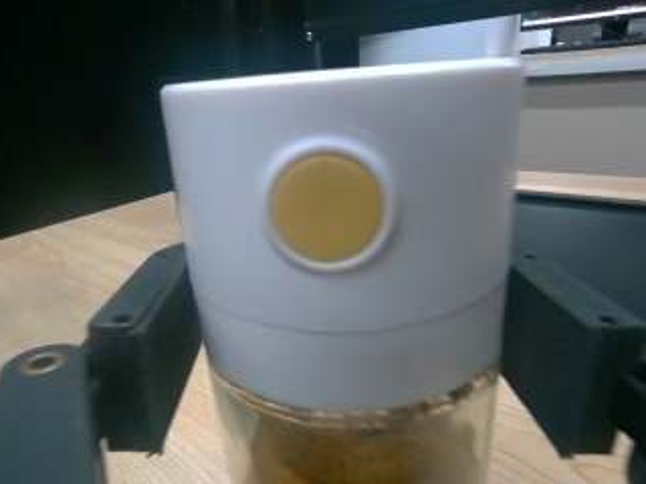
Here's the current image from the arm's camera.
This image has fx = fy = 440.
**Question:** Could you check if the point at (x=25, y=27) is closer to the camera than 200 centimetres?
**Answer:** Yes.

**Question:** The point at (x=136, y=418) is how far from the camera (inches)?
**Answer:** ~2.8 inches.

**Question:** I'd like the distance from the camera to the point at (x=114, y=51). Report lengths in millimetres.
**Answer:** ~1218 millimetres.

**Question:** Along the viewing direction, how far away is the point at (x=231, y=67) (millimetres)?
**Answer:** ~382 millimetres.

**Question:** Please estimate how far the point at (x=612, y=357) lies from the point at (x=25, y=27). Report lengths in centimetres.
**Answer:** ~135.2 centimetres.

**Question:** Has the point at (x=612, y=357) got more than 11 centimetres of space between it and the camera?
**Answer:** No.

